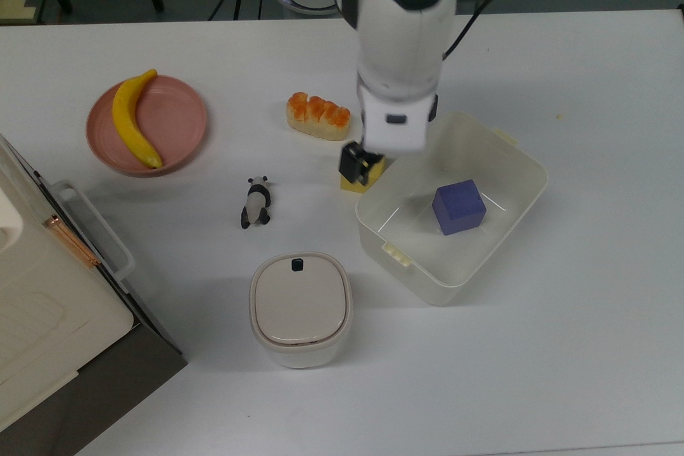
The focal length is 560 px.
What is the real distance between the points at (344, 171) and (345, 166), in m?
0.018
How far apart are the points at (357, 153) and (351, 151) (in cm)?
0.7
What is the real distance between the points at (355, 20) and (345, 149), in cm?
17.1
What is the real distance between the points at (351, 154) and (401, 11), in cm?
23.7
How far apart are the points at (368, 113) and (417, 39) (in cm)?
11.3
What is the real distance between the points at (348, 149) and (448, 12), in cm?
23.5
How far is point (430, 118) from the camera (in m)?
0.749
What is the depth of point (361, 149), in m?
0.680
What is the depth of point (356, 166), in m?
0.687
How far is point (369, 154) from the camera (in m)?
0.717
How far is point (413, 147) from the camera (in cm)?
57.8
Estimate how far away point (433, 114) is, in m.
0.745
